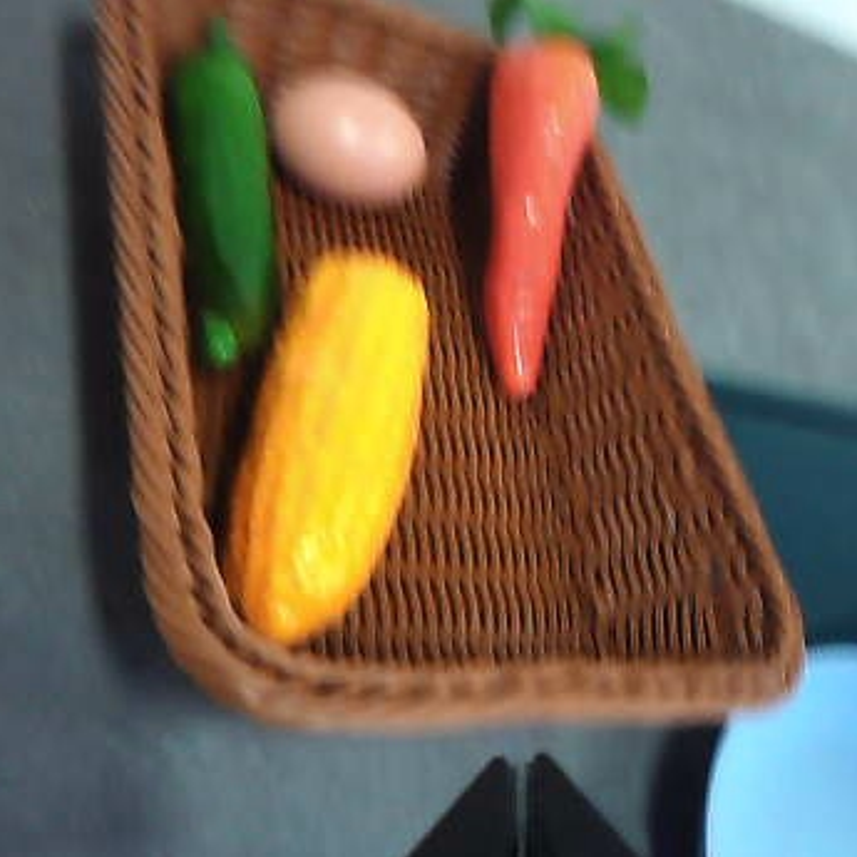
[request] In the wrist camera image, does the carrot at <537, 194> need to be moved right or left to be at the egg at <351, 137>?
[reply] Left
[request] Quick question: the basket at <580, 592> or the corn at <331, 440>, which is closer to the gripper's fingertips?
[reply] The corn
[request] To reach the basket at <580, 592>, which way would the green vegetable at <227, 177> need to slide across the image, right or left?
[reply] Right
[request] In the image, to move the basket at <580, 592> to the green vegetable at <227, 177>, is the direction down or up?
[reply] Up
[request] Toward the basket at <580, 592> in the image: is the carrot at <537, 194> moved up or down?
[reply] Down
